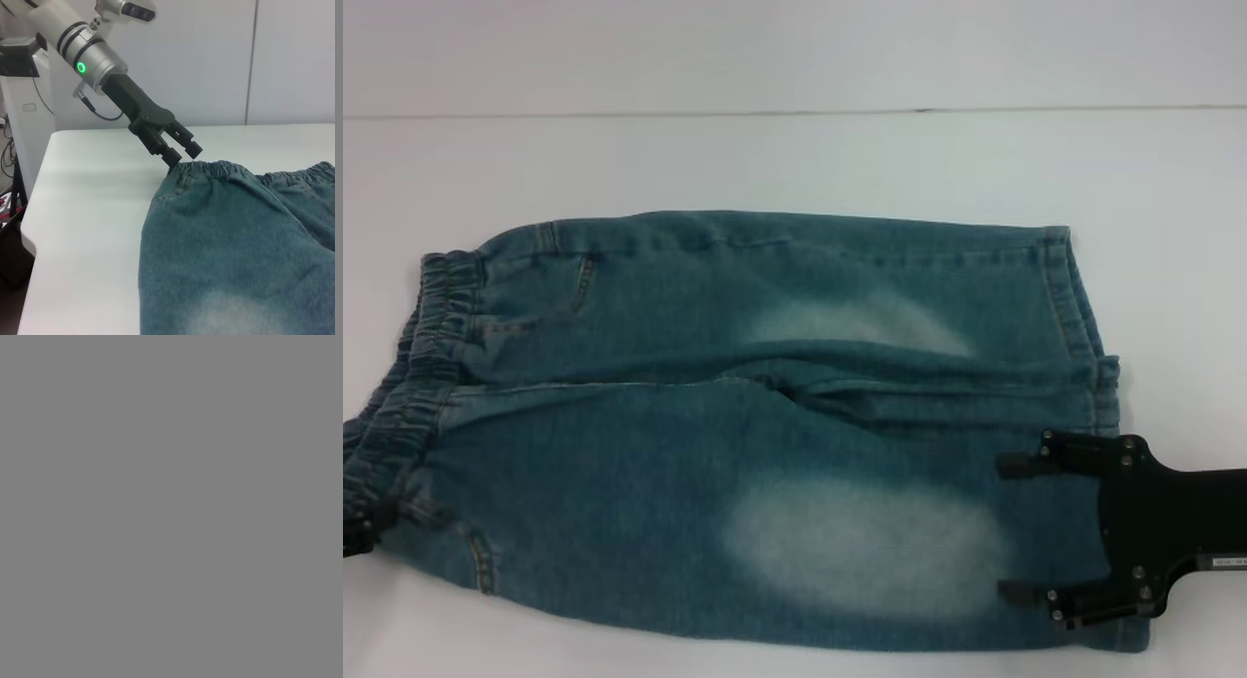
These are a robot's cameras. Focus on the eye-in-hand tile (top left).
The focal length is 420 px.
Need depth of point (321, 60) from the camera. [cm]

I'd say 83.4 cm.

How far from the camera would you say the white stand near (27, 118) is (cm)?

The depth is 159.2 cm.

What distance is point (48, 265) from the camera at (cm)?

About 40.7 cm.

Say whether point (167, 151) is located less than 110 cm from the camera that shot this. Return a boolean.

true

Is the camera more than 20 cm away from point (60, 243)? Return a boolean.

true

